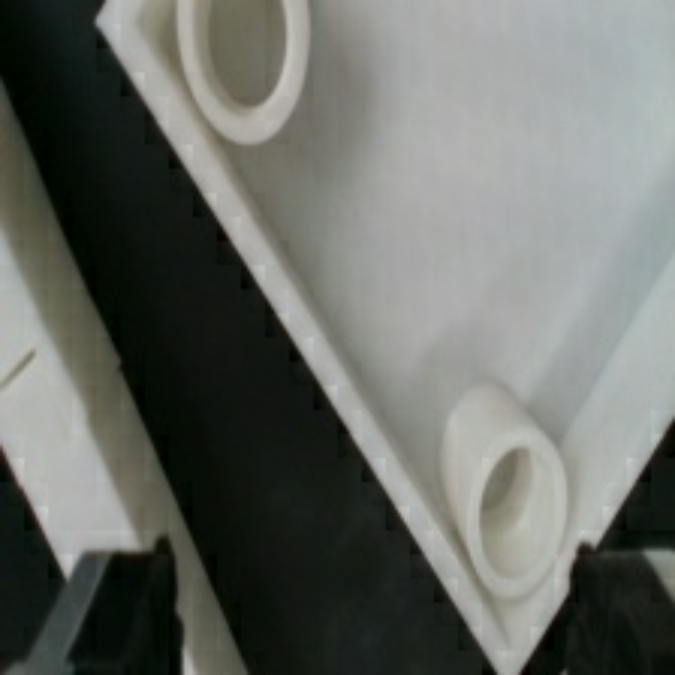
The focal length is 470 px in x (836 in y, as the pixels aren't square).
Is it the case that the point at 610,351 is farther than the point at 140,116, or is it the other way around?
the point at 610,351

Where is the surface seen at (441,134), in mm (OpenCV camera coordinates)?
(32, -36, 154)

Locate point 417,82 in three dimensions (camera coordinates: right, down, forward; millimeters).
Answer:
(24, -45, 151)

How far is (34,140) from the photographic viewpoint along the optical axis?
14.2 cm

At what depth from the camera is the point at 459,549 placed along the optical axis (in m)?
0.152

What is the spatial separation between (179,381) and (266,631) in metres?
0.061

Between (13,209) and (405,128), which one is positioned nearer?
(13,209)

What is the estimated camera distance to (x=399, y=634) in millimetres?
181

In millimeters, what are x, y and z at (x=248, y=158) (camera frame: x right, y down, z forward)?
(-29, -30, 147)

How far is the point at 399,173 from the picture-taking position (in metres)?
0.154

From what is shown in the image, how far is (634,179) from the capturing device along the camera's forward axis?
165 mm

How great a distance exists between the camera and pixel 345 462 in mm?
168

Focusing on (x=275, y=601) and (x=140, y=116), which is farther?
(x=275, y=601)

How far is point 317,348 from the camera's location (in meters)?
0.131

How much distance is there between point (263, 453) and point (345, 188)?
5.8cm

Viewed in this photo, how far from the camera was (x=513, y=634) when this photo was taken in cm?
14.7

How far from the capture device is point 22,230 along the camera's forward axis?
0.128m

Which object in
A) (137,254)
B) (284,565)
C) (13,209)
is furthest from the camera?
(284,565)

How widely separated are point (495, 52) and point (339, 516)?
0.337ft

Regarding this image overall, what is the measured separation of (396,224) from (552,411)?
0.070m

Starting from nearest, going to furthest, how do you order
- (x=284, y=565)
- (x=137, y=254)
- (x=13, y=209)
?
(x=13, y=209) → (x=137, y=254) → (x=284, y=565)

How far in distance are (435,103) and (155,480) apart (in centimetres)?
11.3

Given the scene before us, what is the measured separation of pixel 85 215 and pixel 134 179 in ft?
0.052
